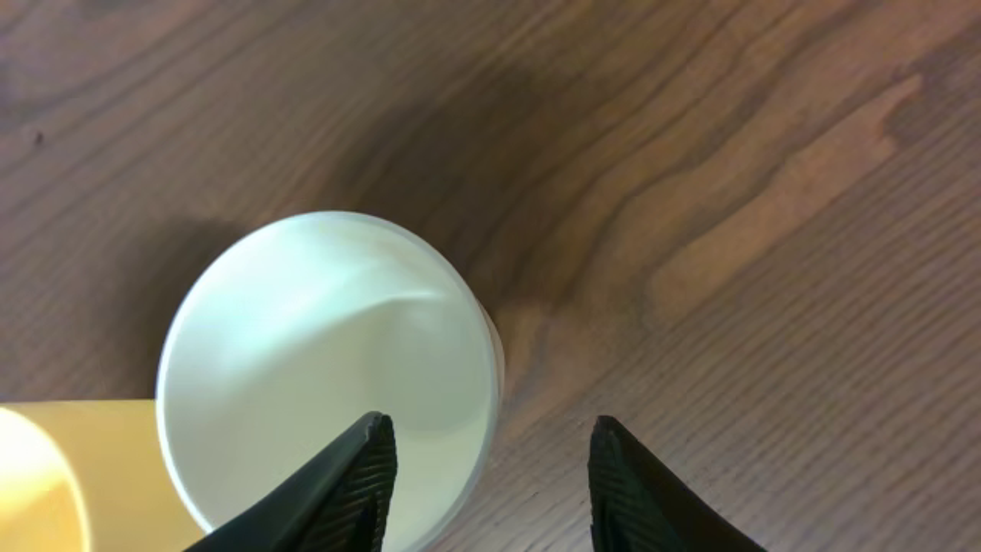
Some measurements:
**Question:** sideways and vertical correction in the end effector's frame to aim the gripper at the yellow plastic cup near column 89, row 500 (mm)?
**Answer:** 91 mm to the left, 23 mm down.

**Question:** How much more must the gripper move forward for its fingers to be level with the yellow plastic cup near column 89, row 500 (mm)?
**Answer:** About 9 mm.

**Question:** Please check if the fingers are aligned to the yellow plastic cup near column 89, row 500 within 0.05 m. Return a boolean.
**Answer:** false

